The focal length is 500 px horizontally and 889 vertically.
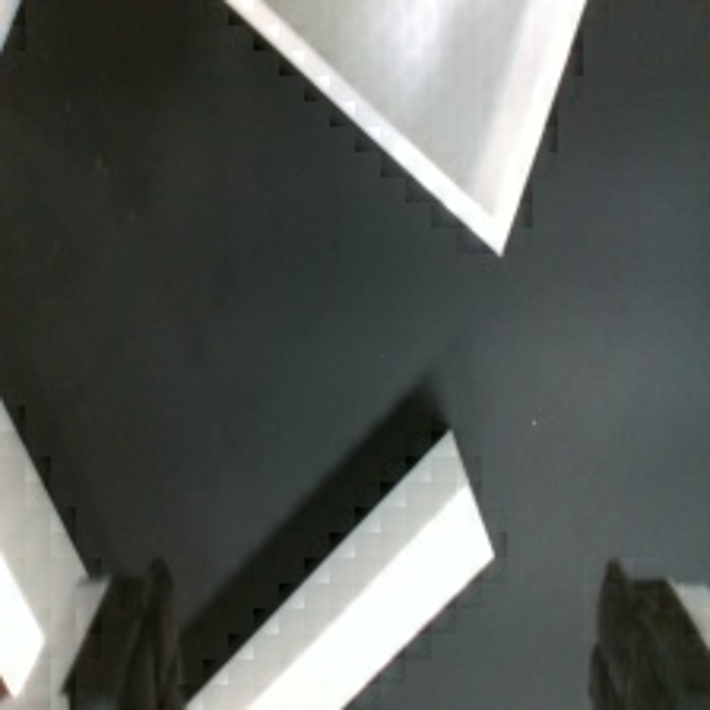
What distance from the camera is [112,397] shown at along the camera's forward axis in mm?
205

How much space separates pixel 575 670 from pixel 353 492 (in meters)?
0.117

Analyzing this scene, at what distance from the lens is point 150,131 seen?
0.190 m

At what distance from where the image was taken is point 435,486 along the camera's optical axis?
0.202 metres

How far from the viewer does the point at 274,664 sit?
0.208 m

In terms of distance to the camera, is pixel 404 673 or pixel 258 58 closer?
pixel 258 58

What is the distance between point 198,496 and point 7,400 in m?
0.078

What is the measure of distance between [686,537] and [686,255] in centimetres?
7.5

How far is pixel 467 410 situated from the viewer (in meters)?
0.213

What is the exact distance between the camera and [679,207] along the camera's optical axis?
0.664 feet

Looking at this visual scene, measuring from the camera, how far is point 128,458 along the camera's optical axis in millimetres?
209

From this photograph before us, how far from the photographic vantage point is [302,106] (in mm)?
191

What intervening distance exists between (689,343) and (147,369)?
0.226m

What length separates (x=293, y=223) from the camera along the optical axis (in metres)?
0.198

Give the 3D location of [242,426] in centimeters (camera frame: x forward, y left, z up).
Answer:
(20.9, 4.9, -1.8)

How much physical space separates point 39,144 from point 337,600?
0.495ft

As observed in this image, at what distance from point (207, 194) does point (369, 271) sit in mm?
65

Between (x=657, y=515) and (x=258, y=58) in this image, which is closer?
(x=258, y=58)

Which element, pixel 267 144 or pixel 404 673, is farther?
pixel 404 673

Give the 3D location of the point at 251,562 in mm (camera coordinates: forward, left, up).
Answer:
(219, 47, -52)

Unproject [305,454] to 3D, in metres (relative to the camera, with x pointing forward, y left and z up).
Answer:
(0.213, 0.023, -0.025)
